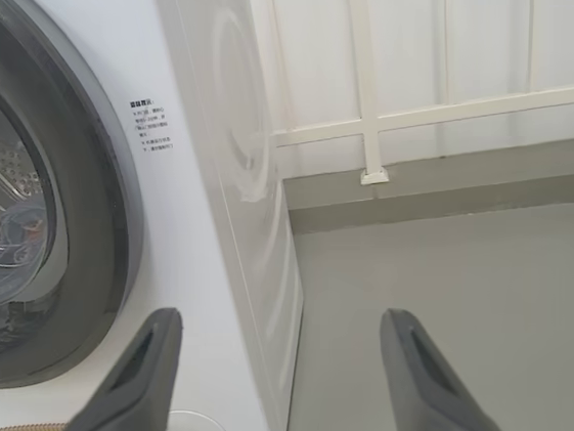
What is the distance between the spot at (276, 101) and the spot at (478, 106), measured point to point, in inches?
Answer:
about 18.8 inches
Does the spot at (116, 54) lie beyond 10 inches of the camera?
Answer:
yes
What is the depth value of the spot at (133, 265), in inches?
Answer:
about 18.5 inches
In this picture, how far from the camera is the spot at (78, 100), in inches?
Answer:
about 15.5 inches
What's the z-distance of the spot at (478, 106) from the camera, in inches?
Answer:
about 47.9 inches
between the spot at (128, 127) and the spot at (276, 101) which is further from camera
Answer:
the spot at (276, 101)
